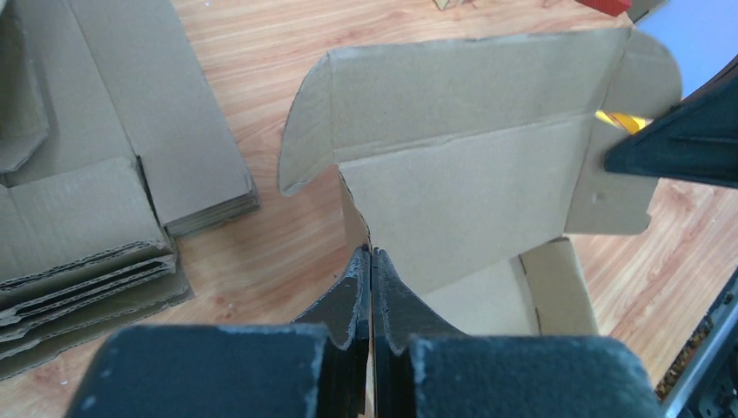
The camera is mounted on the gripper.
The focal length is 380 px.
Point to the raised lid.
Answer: 460,130
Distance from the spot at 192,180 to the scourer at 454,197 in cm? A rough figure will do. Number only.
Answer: not in frame
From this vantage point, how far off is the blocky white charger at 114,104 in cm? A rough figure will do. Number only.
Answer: not found
